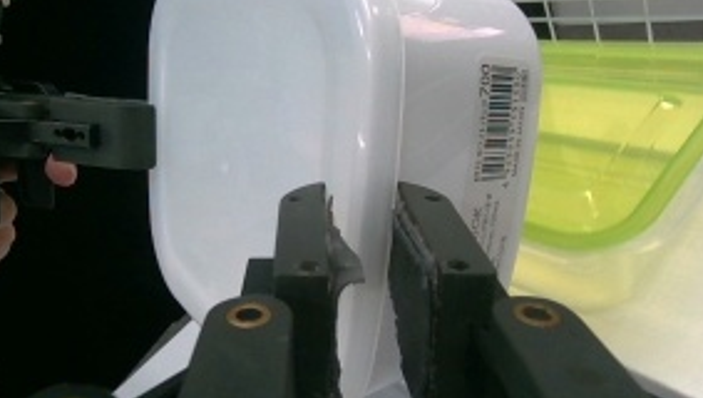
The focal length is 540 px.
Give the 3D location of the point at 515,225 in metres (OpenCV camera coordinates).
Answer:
(0.048, 0.008, 0.164)

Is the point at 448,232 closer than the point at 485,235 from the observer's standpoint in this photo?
Yes

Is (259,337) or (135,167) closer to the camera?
(259,337)

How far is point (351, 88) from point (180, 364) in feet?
1.775

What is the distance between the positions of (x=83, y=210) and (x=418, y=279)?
116.5 centimetres

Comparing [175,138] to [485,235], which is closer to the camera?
[485,235]

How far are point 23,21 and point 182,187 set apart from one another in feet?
3.166

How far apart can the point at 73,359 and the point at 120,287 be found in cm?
19.2

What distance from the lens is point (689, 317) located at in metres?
0.190

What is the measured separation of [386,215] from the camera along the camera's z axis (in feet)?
0.354

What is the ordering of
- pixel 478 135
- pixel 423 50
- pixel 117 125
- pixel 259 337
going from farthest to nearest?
pixel 117 125
pixel 478 135
pixel 423 50
pixel 259 337

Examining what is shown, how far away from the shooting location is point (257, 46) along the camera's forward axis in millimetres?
149

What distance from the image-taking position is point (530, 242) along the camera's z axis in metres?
0.179

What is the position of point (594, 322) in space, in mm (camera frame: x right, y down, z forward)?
(88, 45, 201)

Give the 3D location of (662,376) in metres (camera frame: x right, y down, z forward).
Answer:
(0.099, 0.057, 0.179)

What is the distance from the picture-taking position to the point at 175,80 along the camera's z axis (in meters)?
0.187

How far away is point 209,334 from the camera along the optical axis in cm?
6.4

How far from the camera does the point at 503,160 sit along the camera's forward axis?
0.148 m

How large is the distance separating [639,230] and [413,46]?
97 millimetres

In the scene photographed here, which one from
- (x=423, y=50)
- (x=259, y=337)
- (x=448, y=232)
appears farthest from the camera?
(x=423, y=50)

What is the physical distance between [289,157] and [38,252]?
1125 mm

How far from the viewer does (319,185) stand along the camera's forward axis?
0.364 feet

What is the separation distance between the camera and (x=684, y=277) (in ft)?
0.658
